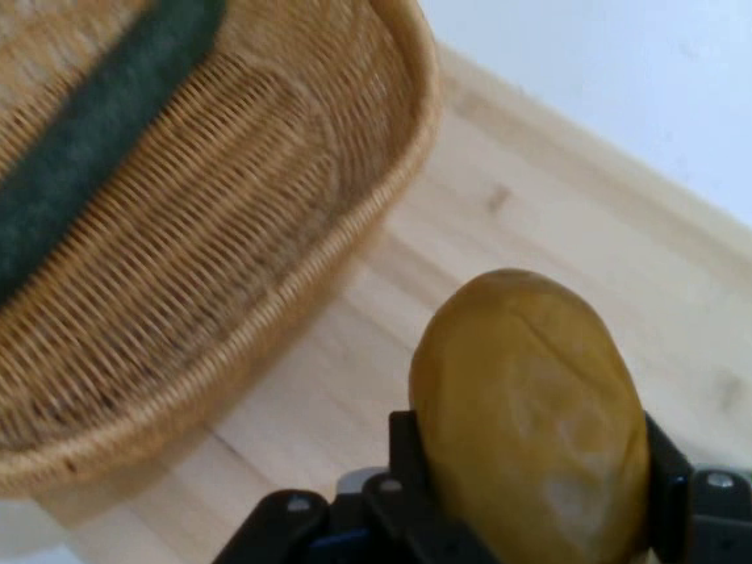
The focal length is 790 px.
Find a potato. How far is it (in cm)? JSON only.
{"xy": [530, 421], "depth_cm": 14.9}
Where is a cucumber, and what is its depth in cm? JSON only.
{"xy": [70, 157], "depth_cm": 35.3}
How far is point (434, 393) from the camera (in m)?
0.162
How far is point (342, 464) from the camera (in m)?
0.354
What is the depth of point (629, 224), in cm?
44.0
